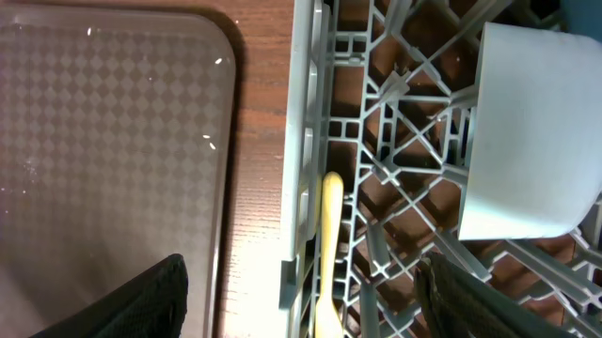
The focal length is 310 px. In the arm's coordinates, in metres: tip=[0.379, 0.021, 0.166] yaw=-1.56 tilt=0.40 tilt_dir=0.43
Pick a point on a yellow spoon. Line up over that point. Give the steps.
Yellow spoon: at (324, 305)
Where the gripper would land: (331, 201)
Gap right in the picture ≈ -0.004 m
Gap up in the picture ≈ -0.092 m
Picture right, in the arm's axes = (cos(yaw), sin(yaw)) = (cos(-1.56), sin(-1.56)) = (0.011, -1.000)
Picture up, in the arm's axes = (-sin(yaw), cos(yaw)) = (1.000, 0.011)
Move = gap right × picture right + gap up × picture up = -0.004 × (0.011, -1.000) + (-0.092) × (1.000, 0.011) = (-0.092, 0.003) m
Target = tip + move = (0.379, 0.021) + (-0.092, 0.003) = (0.287, 0.024) m
Distance to move = √((-0.092)² + 0.003²) = 0.092 m
Already lined up (within 0.02 m)? 0.092 ≥ 0.02, so no
